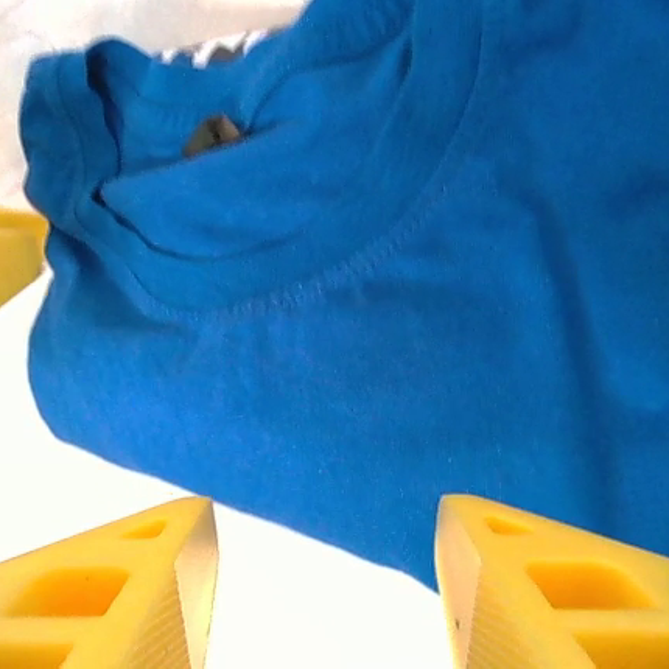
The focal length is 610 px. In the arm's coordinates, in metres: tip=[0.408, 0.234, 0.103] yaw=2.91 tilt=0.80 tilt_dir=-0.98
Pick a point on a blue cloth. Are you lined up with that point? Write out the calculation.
Blue cloth: pixel (462, 268)
Going straight down, the gripper lands at: (488, 456)
Error right in the picture ≈ -0.004 m
Error up in the picture ≈ 0.044 m
Picture right, in the arm's axes = (cos(yaw), sin(yaw)) = (cos(2.91), sin(2.91)) = (-0.973, 0.230)
Picture up, in the arm's axes = (-sin(yaw), cos(yaw)) = (-0.230, -0.973)
Move = error right · picture right + error up · picture up = -0.004 · (-0.973, 0.230) + 0.044 · (-0.230, -0.973) = (-0.006, -0.044) m
Target = tip + move = (0.408, 0.234) + (-0.006, -0.044) = (0.402, 0.190) m
Length of the move = √((-0.006)² + (-0.044)²) = 0.044 m
Lined up (within 0.02 m)? 0.044 ≥ 0.02, so no
